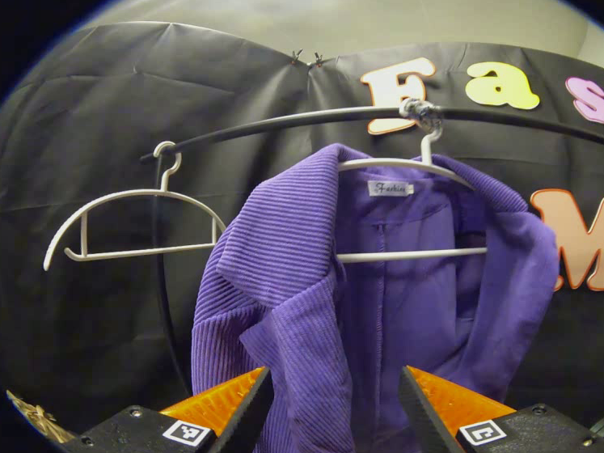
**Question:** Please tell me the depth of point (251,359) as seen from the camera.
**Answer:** Point (251,359) sits about 15.3 cm away.

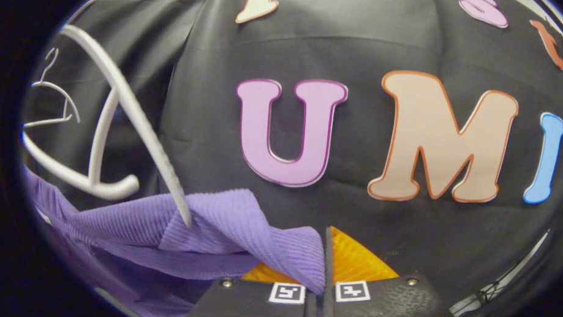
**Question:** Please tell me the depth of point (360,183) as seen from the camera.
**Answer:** Point (360,183) sits about 36.3 cm away.

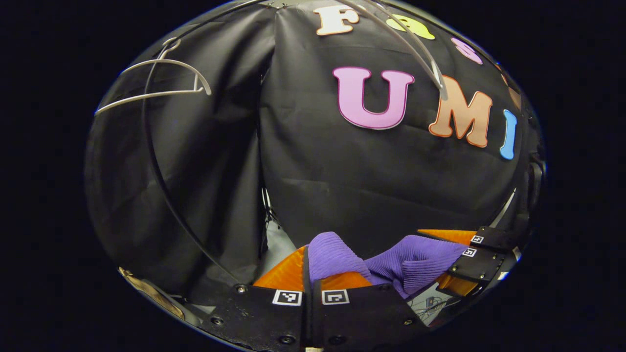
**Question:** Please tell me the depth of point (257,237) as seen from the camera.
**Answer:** Point (257,237) sits about 63.1 cm away.

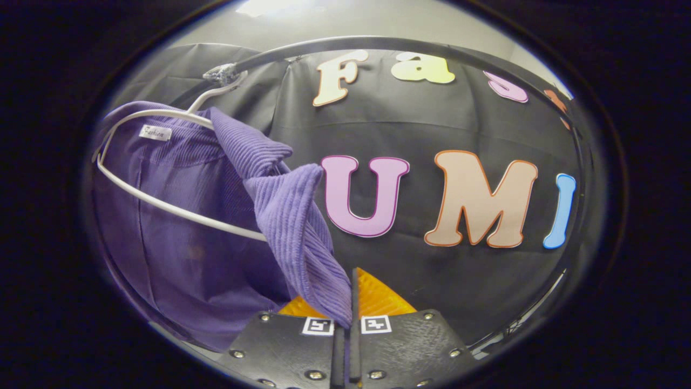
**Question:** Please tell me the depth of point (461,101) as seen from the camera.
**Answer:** Point (461,101) sits about 36.4 cm away.

